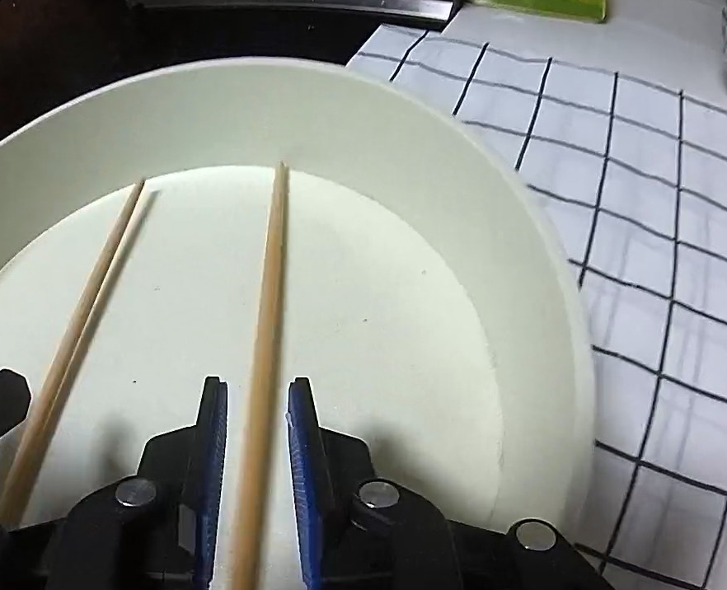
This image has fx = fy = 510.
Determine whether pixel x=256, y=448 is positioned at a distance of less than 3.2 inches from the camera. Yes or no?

no

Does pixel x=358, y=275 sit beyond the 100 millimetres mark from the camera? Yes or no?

yes

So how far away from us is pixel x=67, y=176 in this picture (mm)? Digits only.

223

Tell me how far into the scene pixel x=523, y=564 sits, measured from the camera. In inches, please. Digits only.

2.7

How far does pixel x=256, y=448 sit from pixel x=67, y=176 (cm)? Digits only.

17.5

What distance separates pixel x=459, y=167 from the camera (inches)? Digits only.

6.5

